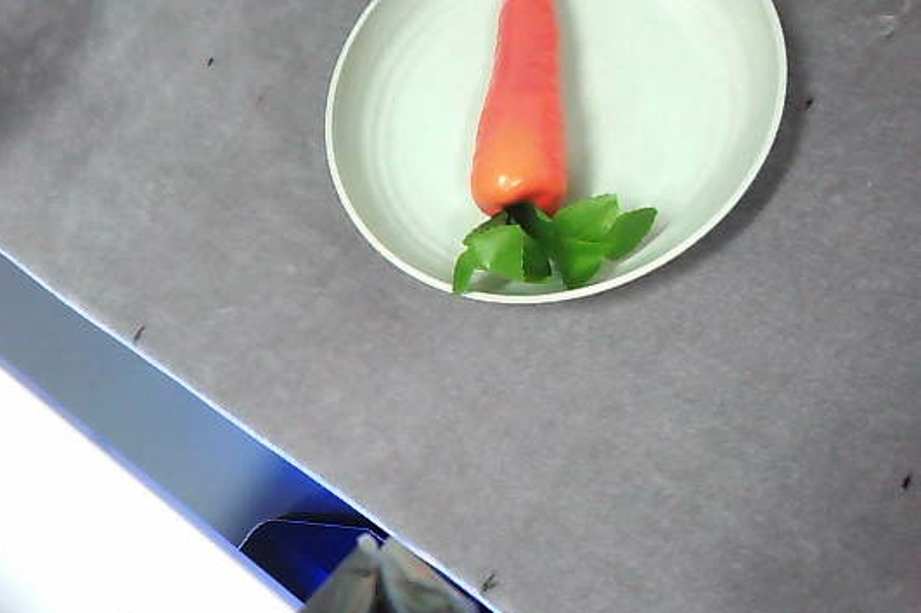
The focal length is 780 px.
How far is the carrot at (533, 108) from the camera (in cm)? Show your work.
Actual size ≈ 3.3 cm
Edge pixels: (483, 108), (561, 108)
Size in the image = 561 − 483 = 78 px
Distance = focal length × actual size ÷ size in the image = 780 × 3.3 ÷ 78 = 33.0 cm
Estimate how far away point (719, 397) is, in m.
0.319
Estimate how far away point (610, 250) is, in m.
0.320
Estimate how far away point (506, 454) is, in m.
0.338
